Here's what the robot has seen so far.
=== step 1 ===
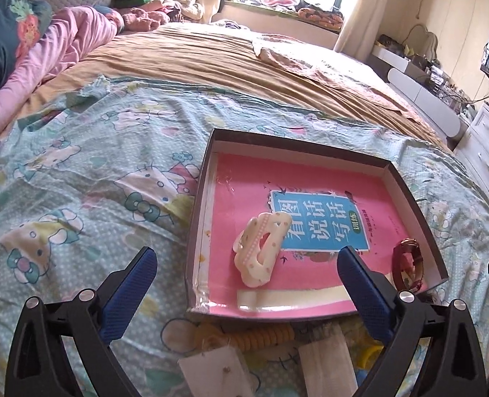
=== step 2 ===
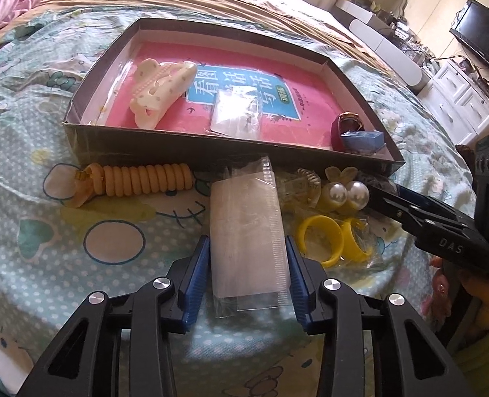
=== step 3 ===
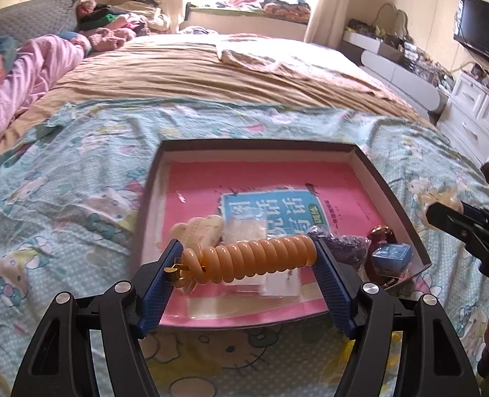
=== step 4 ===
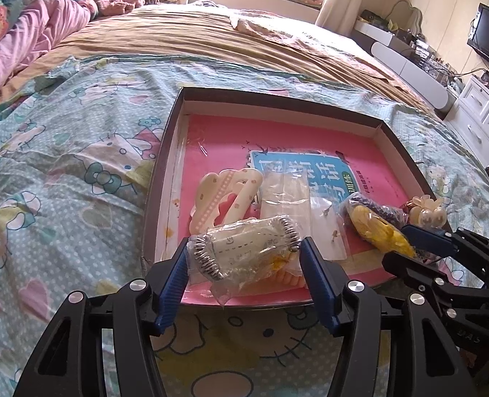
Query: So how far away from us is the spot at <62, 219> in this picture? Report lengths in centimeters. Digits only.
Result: 13.8
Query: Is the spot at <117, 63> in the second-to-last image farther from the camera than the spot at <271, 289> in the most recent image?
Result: Yes
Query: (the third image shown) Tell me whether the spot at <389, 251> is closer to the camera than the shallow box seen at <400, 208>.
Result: Yes
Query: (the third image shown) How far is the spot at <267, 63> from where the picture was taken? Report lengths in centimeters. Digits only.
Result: 69.7
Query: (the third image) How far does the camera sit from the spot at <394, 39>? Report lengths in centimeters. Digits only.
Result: 144.2
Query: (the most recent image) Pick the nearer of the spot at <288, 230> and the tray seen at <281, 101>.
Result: spot at <288, 230>
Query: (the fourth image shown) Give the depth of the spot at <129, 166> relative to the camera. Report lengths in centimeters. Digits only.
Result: 18.5
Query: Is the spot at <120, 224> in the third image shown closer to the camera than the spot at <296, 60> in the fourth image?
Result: Yes
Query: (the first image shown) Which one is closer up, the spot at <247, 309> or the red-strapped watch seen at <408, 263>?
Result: spot at <247, 309>
